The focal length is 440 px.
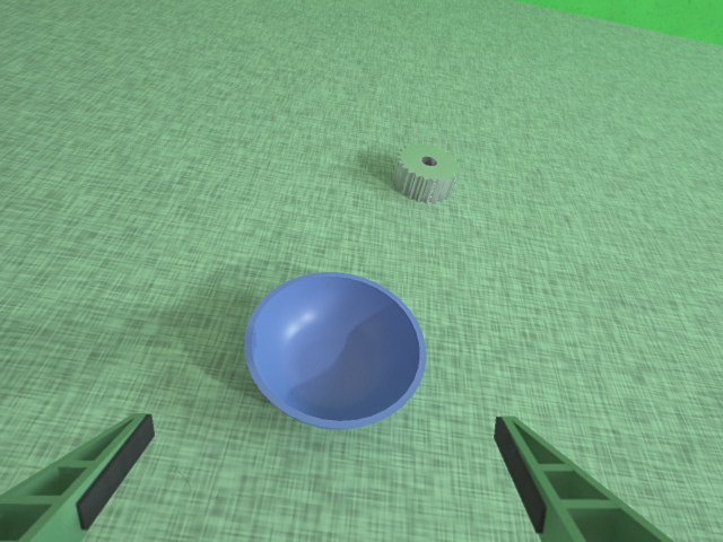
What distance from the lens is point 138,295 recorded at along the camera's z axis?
0.743 ft

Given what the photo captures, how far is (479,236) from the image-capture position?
11.95 inches

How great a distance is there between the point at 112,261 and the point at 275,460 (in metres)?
0.14

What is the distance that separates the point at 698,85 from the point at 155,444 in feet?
2.48

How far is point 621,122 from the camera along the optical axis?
0.47 meters

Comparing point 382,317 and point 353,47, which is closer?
point 382,317

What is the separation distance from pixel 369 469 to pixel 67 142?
288mm

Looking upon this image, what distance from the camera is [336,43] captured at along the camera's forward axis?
19.27 inches

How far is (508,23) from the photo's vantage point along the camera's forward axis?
645mm

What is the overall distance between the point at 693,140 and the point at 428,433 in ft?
1.55

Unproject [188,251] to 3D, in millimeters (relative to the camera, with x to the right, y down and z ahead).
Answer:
(-99, -11, 252)

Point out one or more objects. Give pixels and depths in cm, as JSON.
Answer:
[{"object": "bowl", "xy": [334, 350], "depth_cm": 21.9}, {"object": "gear", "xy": [425, 177], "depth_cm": 30.4}]

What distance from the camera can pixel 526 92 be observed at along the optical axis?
1.593 feet

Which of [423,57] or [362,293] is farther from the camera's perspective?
[423,57]

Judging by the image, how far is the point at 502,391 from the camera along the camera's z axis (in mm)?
224

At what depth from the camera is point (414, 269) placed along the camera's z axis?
0.892ft

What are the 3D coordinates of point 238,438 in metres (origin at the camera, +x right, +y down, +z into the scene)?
(-0.052, 0.071, 0.187)
